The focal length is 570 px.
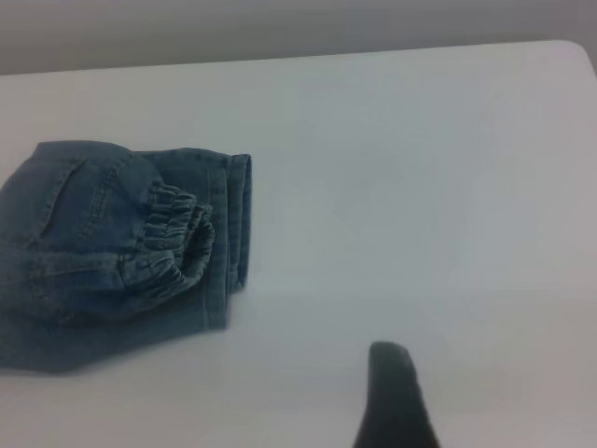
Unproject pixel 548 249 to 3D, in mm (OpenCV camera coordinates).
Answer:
(224, 18, 503)

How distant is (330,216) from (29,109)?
1.418ft

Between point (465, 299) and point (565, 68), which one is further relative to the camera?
point (565, 68)

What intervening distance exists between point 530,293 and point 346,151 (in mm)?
236

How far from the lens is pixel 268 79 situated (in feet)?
2.319

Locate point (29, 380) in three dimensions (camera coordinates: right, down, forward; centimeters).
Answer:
(-22.0, 12.6, 47.8)

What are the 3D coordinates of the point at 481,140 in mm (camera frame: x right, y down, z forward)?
(197, -93, 596)

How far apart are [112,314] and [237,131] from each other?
277mm

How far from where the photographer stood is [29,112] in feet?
2.374

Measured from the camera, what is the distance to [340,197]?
568 millimetres

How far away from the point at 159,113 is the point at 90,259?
0.290m

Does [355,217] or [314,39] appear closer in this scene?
[355,217]

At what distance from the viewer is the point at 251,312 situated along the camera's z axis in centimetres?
49.4

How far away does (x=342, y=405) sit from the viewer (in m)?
0.434

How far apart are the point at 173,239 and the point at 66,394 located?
15.2 cm

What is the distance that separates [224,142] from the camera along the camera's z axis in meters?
0.642

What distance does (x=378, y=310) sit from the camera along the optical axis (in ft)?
1.587

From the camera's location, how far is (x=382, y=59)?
705 mm

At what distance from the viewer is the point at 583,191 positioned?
0.539 metres

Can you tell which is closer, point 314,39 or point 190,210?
point 190,210

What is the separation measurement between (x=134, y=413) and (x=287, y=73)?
1.459 feet
